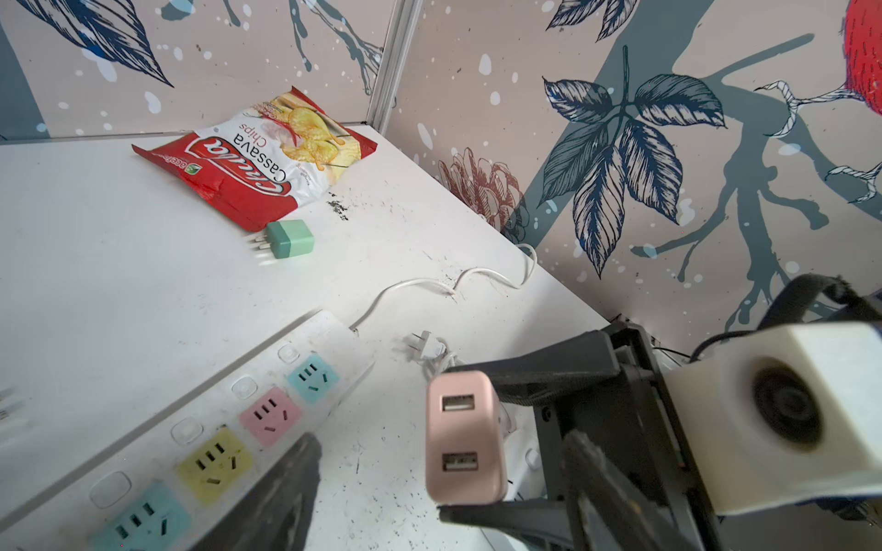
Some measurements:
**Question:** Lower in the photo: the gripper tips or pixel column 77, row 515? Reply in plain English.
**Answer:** In the photo, pixel column 77, row 515 appears lower than the gripper tips.

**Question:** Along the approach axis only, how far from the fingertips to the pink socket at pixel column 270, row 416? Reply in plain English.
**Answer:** Around 0.111 m forward.

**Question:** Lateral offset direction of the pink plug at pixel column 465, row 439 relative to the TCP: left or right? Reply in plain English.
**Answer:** Right!

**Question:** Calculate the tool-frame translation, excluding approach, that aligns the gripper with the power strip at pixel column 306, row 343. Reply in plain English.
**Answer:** It's 0.124 m left and 0.105 m down in the gripper's frame.

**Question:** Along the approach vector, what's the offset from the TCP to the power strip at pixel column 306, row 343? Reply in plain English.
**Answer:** Approx. 0.175 m.

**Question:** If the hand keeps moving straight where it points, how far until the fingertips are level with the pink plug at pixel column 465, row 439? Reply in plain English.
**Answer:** 0.011 m.

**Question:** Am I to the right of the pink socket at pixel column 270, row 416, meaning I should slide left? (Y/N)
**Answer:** Y

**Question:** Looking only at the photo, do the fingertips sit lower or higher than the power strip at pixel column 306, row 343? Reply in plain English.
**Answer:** The fingertips are lower in the photo.

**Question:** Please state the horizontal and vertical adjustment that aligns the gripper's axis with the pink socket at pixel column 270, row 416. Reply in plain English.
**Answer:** The sideways and vertical offset from the gripper's axis to the pink socket at pixel column 270, row 416 is 0.131 m left and 0.120 m down.

